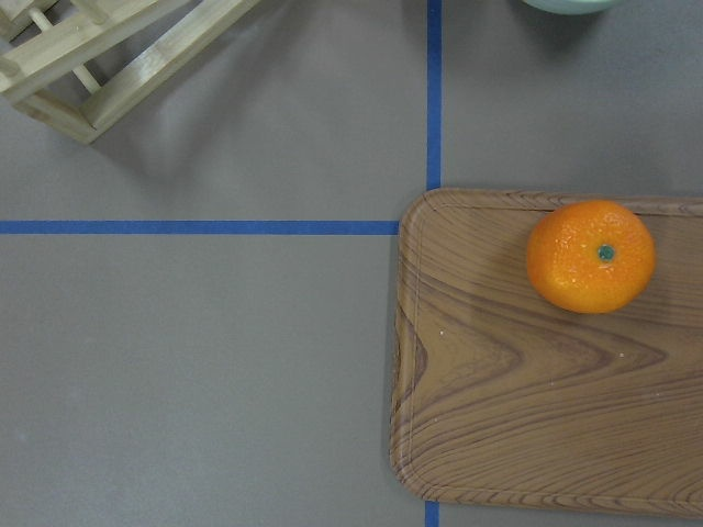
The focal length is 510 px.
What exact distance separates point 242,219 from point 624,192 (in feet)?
0.887

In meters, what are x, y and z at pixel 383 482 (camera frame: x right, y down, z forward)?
(0.022, 0.152, 0.359)

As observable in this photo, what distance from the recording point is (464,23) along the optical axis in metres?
0.364

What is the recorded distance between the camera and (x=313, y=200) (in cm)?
36.7

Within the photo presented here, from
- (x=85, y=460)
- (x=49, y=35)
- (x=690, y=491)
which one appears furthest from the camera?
(x=85, y=460)

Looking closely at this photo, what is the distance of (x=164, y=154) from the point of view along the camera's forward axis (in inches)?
14.69

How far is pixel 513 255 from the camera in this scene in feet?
1.138

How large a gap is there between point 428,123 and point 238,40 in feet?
0.495

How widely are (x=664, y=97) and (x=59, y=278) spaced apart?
1.483 ft

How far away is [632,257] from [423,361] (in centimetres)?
14.4

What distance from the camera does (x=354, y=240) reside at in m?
0.365

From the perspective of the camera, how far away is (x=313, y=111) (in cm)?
36.8

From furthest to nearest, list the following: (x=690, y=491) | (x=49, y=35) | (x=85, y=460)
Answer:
(x=85, y=460)
(x=690, y=491)
(x=49, y=35)

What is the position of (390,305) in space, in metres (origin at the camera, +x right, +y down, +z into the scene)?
(0.027, 0.028, 0.363)

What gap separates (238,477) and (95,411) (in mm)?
116

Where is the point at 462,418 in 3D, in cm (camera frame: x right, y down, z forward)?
(7.5, 10.3, 34.6)

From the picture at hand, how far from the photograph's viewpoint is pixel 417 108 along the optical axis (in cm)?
36.5

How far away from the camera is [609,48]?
14.12 inches

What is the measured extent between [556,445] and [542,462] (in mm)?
15

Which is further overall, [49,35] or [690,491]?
[690,491]

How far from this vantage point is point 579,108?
1.178ft

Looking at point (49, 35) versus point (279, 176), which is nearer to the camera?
point (49, 35)

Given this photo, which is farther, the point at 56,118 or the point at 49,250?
the point at 49,250
